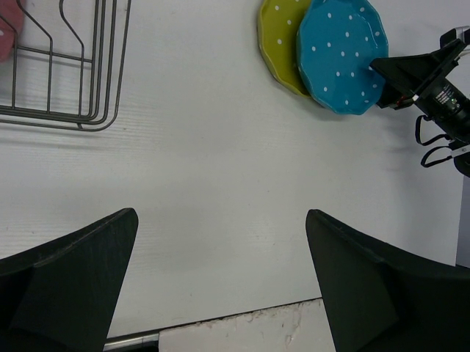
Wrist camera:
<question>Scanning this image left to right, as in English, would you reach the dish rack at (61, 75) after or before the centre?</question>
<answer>Before</answer>
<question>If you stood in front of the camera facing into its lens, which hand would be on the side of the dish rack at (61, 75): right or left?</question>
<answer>Right</answer>
